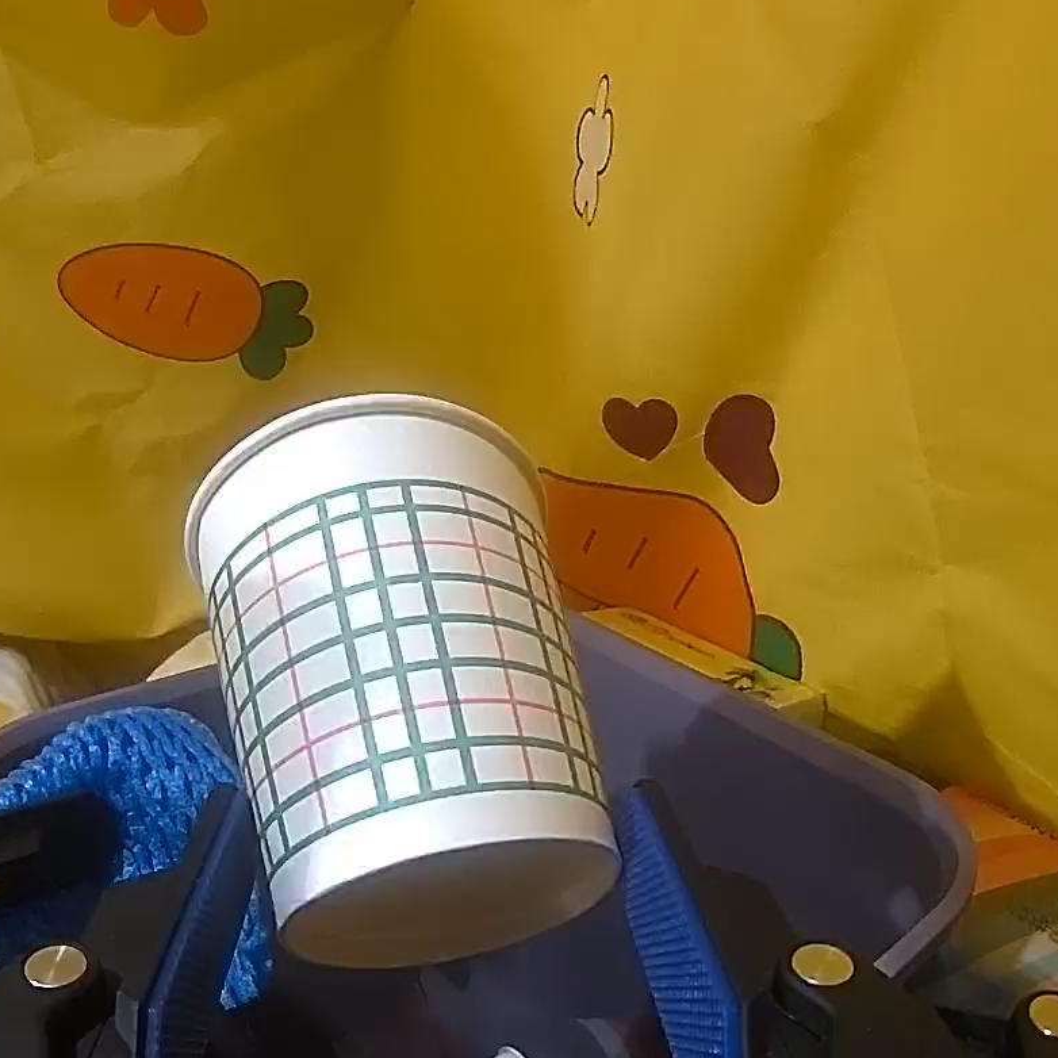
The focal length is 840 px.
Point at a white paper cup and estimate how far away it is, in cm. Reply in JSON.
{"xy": [399, 694], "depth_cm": 10.7}
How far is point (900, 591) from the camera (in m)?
0.300
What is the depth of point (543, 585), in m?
0.130
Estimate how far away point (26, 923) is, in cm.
14.2
